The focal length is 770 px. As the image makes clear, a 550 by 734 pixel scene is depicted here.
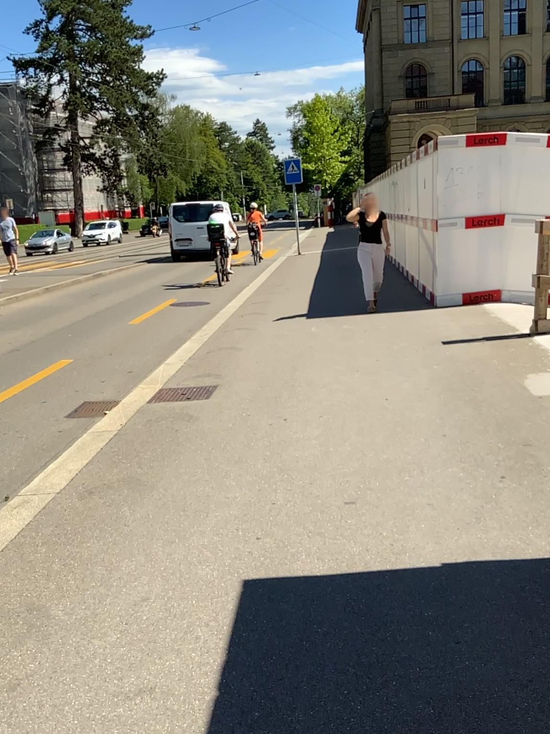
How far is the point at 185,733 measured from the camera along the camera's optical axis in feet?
7.01

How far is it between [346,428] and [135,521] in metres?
1.71

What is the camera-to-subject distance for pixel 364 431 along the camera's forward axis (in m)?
4.81

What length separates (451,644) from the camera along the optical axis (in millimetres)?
2496

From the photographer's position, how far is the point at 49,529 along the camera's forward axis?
12.0 ft

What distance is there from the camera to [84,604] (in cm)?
292

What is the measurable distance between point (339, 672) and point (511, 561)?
0.98 metres

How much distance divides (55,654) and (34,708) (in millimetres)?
291

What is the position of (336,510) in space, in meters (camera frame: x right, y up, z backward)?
(0.29, -0.69, -3.65)

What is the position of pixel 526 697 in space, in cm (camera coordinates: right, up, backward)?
(73, -96, -220)

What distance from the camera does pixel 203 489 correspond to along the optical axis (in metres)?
4.04

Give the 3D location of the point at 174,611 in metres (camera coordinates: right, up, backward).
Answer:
(-0.37, -0.91, -2.82)

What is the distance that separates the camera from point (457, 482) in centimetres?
387

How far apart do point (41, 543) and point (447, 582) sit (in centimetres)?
184

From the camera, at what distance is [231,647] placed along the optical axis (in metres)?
2.55

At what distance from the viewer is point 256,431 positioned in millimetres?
4944

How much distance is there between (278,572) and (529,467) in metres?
1.61
